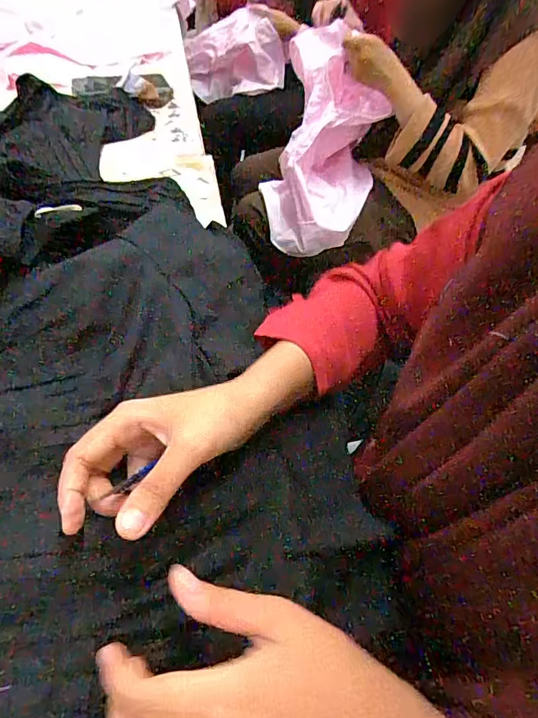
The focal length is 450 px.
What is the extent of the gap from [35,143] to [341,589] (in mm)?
664

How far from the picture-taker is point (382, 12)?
86.6cm

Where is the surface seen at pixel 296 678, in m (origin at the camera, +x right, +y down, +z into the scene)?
(0.012, 0.141, 0.198)

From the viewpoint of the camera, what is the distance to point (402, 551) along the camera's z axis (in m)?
0.30

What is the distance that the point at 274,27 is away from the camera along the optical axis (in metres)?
1.13

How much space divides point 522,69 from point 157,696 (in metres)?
0.93

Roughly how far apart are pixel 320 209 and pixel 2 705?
3.029 feet

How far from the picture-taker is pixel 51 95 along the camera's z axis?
2.172 ft

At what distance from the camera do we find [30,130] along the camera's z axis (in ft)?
2.05

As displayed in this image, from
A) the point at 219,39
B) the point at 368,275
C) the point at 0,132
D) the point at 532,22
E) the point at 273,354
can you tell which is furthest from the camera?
the point at 219,39

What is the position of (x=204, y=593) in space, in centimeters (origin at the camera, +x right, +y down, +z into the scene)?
(-3.2, 11.6, 22.1)

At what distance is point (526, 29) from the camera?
747mm

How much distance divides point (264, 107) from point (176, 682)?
1.27 meters

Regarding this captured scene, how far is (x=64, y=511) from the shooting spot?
0.24 m

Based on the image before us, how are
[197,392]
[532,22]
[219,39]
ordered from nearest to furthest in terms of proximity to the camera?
[197,392], [532,22], [219,39]

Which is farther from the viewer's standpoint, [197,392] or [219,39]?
[219,39]

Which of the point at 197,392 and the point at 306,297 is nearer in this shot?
the point at 197,392

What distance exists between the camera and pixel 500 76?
0.74 meters

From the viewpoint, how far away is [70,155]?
59.9 cm

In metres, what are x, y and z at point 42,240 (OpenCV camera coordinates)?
(-0.211, -0.110, 0.416)

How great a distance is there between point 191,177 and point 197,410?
0.47 m

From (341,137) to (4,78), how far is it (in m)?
0.61

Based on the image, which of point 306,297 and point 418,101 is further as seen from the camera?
point 418,101
